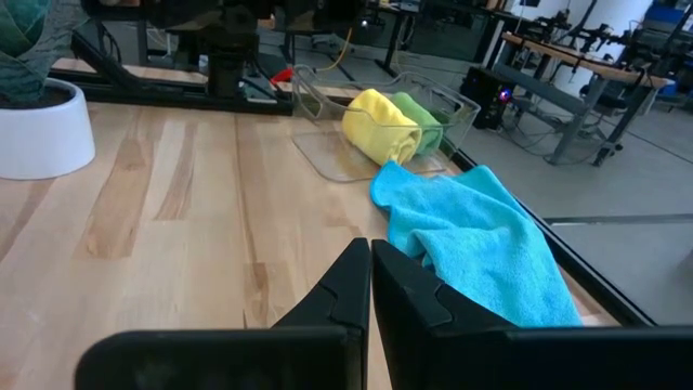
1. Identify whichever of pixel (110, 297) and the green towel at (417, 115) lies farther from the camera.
green towel at (417, 115)
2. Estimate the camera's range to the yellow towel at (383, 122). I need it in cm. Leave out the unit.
51.6
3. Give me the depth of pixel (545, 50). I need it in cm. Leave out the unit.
300.8
